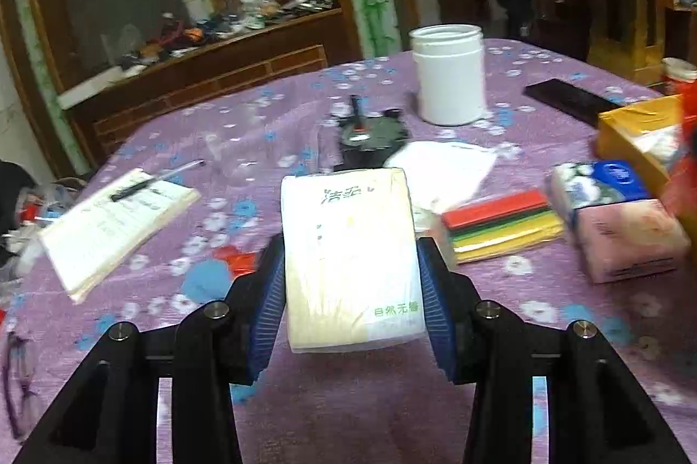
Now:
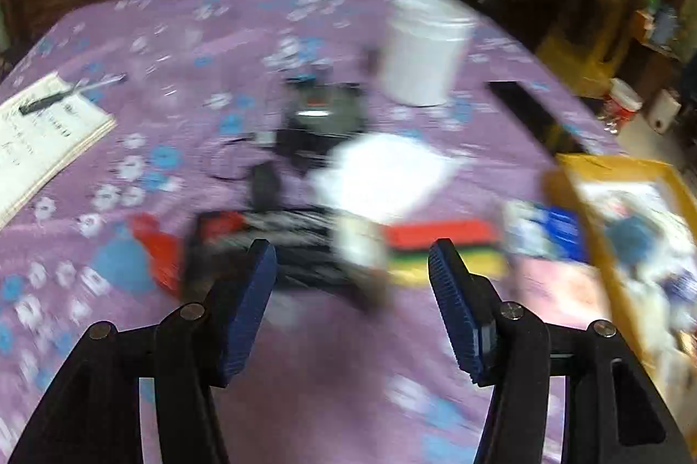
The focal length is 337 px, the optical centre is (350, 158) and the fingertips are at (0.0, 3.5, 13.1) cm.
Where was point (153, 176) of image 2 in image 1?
[236, 223]
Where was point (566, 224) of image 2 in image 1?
[619, 170]
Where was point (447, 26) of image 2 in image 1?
[463, 41]
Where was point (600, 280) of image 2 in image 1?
[666, 209]
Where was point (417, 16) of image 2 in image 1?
[432, 40]
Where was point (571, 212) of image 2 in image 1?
[622, 160]
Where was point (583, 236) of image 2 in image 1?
[640, 177]
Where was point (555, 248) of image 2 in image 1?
[612, 193]
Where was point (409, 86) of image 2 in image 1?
[445, 105]
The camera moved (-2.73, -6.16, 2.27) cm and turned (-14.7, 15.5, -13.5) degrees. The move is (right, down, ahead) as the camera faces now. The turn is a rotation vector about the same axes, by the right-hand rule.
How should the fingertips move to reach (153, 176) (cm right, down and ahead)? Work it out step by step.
Same point in image 1: (236, 223)
Lens distortion: significant, but it mostly cancels in the depth
With the camera's turn undone = (236, 223) rotated by (14.7, -15.5, 13.5) degrees = (119, 95)
Disparity in y = 95 - 176 = -81 px
Pixels from centre = 95 - 158 = -63 px
Depth = (focal length * move down - pixels from centre * move ahead) / disparity = (337 * (-6.16) - (-63) * 2.27) / (-81) = (-2075.92 - (-143.01)) / (-81) = -1932.91 / (-81) = 23.9 cm
Right of the camera: about -15.9 cm
Down from the camera: about 1.5 cm
Offset = (right, down, depth) - fingertips = (-15.9, 1.5, 23.9) - (0.0, 3.5, 13.1) = (-15.9, -2.0, 10.8) cm
If I closed now, would that point be between the fingertips? no
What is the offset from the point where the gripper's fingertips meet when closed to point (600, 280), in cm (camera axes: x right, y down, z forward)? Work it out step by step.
Same point in image 1: (666, 209)
Lens distortion: significant, but it mostly cancels in the depth
With the camera's turn undone = (666, 209) rotated by (14.7, -15.5, 13.5) degrees = (515, 170)
Disparity in y = 170 - 280 = -110 px
Pixels from centre = 170 - 158 = 12 px
Depth = (focal length * move down - pixels from centre * move ahead) / disparity = (337 * (-6.16) - 12 * 2.27) / (-110) = (-2075.92 - 27.24) / (-110) = -2103.16 / (-110) = 19.1 cm
Right of the camera: about 19.0 cm
Down from the camera: about 9.4 cm
Offset = (right, down, depth) - fingertips = (19.0, 9.4, 19.1) - (0.0, 3.5, 13.1) = (19.0, 5.9, 6.0) cm
If I closed now, would that point be between the fingertips? no
